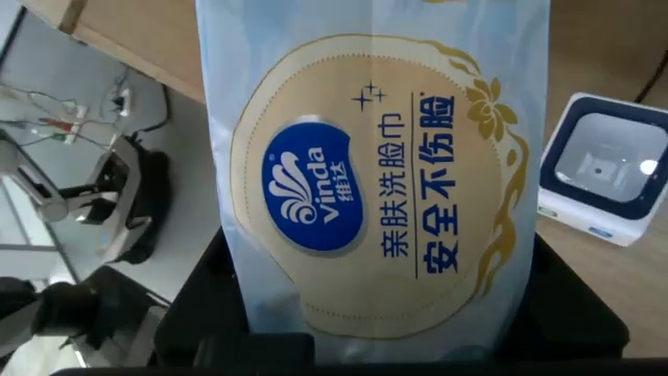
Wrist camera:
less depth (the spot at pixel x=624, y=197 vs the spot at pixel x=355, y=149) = spot at pixel x=355, y=149
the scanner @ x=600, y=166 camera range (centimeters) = 28.3
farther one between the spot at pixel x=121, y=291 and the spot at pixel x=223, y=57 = spot at pixel x=121, y=291
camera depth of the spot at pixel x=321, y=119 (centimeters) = 6.0
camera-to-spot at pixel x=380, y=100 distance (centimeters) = 5.9
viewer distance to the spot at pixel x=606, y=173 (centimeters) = 28.0
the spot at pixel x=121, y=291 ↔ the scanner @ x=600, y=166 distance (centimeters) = 71.2
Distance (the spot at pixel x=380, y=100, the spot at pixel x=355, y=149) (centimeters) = 1.0
